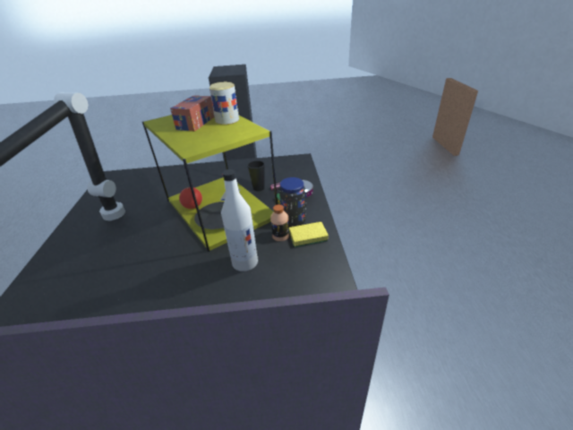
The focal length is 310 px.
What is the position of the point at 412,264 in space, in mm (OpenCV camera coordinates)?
(705, 278, 1765)

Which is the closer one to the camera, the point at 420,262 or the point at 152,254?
the point at 152,254

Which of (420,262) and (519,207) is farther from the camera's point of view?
(519,207)

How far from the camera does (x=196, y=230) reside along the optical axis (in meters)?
1.045

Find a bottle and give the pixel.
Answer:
(238, 226)

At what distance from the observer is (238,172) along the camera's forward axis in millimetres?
1388

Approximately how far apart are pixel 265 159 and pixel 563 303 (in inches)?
62.46

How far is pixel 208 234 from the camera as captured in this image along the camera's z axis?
1027mm

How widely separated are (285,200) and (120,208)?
61.9 cm

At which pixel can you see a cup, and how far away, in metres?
[257,175], 1.201 metres

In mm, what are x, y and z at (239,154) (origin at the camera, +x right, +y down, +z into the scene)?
(-359, -462, 2406)

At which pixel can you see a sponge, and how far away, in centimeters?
(308, 234), 98.3 centimeters

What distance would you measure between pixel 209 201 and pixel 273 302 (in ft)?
2.175

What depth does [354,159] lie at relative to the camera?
2821 millimetres

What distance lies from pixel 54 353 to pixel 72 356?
0.034 meters

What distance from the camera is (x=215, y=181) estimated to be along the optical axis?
4.277 feet

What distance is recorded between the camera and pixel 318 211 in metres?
1.120

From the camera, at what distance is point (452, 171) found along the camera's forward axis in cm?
256.6

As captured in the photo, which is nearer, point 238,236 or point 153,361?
point 153,361

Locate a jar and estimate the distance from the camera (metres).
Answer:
(293, 200), 0.989 metres

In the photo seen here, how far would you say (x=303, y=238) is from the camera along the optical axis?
3.173 feet
